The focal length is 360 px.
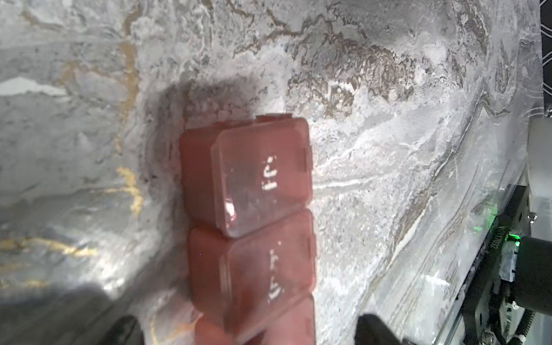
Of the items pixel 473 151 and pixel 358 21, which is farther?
pixel 473 151

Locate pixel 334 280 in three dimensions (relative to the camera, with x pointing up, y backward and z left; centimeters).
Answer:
(-4.7, -18.4, -2.7)

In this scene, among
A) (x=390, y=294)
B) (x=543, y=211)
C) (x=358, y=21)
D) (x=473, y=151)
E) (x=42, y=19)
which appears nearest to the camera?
(x=42, y=19)

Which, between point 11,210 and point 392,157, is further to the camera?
point 392,157

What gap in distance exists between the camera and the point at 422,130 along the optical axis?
0.243m

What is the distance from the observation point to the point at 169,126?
0.354 ft

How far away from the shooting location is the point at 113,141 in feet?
0.316

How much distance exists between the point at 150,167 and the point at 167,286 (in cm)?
3.5

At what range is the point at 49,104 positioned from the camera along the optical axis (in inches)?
3.28

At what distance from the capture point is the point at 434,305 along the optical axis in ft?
0.928

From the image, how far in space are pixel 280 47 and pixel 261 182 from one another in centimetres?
6.0

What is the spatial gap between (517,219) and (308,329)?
37.5 centimetres

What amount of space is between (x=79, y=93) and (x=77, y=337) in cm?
5.9

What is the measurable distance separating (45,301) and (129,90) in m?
0.054

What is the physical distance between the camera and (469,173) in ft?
1.048

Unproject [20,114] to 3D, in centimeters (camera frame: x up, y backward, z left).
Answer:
(1.3, -7.9, 6.0)

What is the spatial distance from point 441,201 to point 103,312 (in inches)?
9.53

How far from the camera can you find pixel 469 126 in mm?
308

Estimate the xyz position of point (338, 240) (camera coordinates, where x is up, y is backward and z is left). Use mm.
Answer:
(-29, -183, -29)

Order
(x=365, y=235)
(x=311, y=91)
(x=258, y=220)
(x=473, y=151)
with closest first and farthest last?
(x=258, y=220) → (x=311, y=91) → (x=365, y=235) → (x=473, y=151)

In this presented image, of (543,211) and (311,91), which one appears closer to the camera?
(311,91)

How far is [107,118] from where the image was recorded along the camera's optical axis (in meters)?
0.094

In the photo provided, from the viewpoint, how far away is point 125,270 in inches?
4.09
